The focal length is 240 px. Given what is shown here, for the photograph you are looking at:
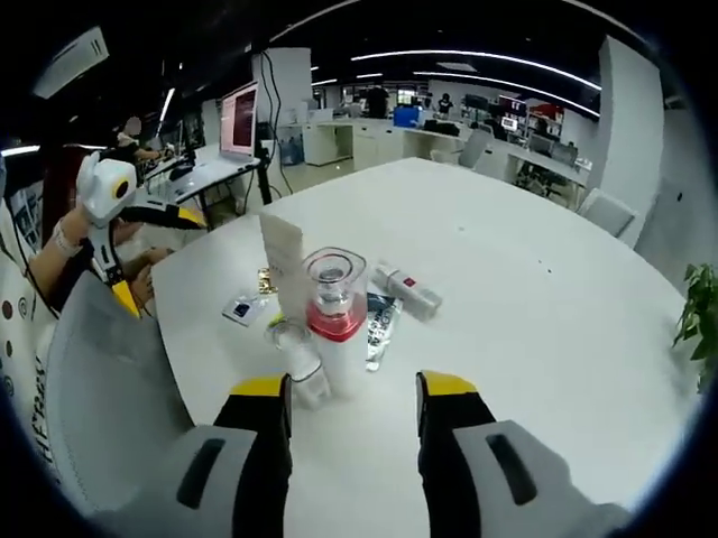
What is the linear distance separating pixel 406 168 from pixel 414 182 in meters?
0.18

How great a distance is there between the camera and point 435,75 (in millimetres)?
3841

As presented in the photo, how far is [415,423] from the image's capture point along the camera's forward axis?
0.666 ft

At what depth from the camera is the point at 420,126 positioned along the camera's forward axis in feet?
7.57

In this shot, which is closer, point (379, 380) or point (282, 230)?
point (282, 230)

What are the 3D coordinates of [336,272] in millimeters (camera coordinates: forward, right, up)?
(140, -12, -2)

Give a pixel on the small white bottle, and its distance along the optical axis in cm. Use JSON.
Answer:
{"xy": [293, 356], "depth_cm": 15.2}

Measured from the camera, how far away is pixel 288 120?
3514 millimetres

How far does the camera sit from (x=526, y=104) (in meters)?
2.73

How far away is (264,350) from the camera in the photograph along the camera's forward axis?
0.917 ft

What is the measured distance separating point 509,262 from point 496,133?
4042mm

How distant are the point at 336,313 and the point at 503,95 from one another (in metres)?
5.29

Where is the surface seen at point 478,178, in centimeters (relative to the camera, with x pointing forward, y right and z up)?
(82.2, 49.9, 36.9)

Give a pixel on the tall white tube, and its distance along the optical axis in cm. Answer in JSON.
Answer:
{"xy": [411, 290], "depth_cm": 31.8}

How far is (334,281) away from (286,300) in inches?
2.97

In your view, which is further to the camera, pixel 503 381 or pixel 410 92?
pixel 410 92

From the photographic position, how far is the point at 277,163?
2.06 m

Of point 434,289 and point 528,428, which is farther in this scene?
point 434,289

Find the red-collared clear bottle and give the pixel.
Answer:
[333,305]

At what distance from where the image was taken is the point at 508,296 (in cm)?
33.2
